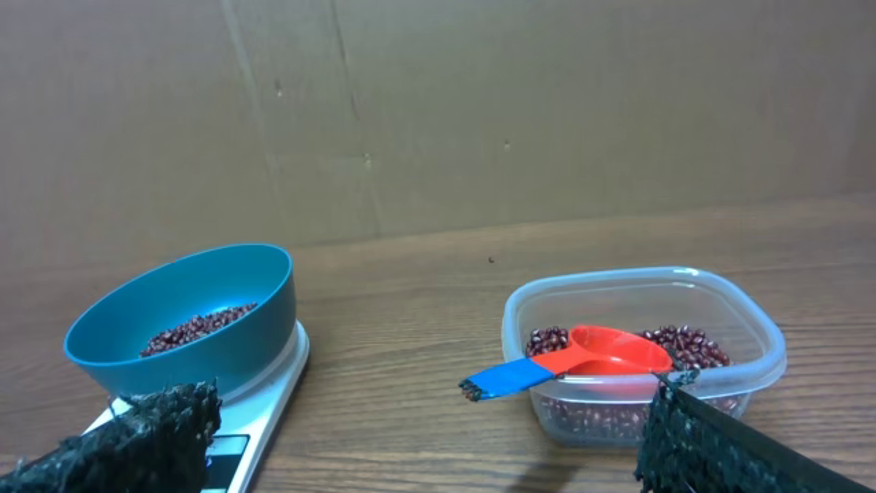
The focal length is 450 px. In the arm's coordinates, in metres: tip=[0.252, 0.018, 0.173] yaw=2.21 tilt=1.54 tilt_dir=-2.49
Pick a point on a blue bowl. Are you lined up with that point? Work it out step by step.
Blue bowl: at (184, 322)
Spot straight below the gripper: below the picture
Error right in the picture ≈ -0.260 m
Error up in the picture ≈ 0.267 m
Picture right, in the arm's axes = (cos(yaw), sin(yaw)) = (cos(2.21), sin(2.21)) = (-0.597, 0.803)
Picture up, in the arm's axes = (-sin(yaw), cos(yaw)) = (-0.803, -0.597)
Move = error right × picture right + error up × picture up = -0.260 × (-0.597, 0.803) + 0.267 × (-0.803, -0.597) = (-0.059, -0.368) m
New position = tip + move = (0.252, 0.018) + (-0.059, -0.368) = (0.193, -0.350) m
Length of the move = √((-0.059)² + (-0.368)²) = 0.373 m
Lined up (within 0.02 m)? 0.373 ≥ 0.02, so no
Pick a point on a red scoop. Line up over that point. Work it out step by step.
Red scoop: at (602, 352)
Spot straight below the gripper: below the picture
Error right in the picture ≈ 0.088 m
Error up in the picture ≈ 0.153 m
Picture right, in the arm's axes = (cos(yaw), sin(yaw)) = (cos(2.21), sin(2.21)) = (-0.597, 0.803)
Picture up, in the arm's axes = (-sin(yaw), cos(yaw)) = (-0.803, -0.597)
Move = error right × picture right + error up × picture up = 0.088 × (-0.597, 0.803) + 0.153 × (-0.803, -0.597) = (-0.175, -0.021) m
New position = tip + move = (0.252, 0.018) + (-0.175, -0.021) = (0.077, -0.003) m
Length of the move = √((-0.175)² + (-0.021)²) = 0.176 m
Lined up before the move (within 0.02 m)? 0.176 ≥ 0.02, so no
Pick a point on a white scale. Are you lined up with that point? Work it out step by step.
White scale: at (267, 397)
Spot straight below the gripper: below the picture
Error right in the picture ≈ -0.159 m
Error up in the picture ≈ 0.187 m
Picture right, in the arm's axes = (cos(yaw), sin(yaw)) = (cos(2.21), sin(2.21)) = (-0.597, 0.803)
Picture up, in the arm's axes = (-sin(yaw), cos(yaw)) = (-0.803, -0.597)
Move = error right × picture right + error up × picture up = -0.159 × (-0.597, 0.803) + 0.187 × (-0.803, -0.597) = (-0.055, -0.239) m
New position = tip + move = (0.252, 0.018) + (-0.055, -0.239) = (0.197, -0.221) m
Length of the move = √((-0.055)² + (-0.239)²) = 0.245 m
Lined up (within 0.02 m)? 0.245 ≥ 0.02, so no
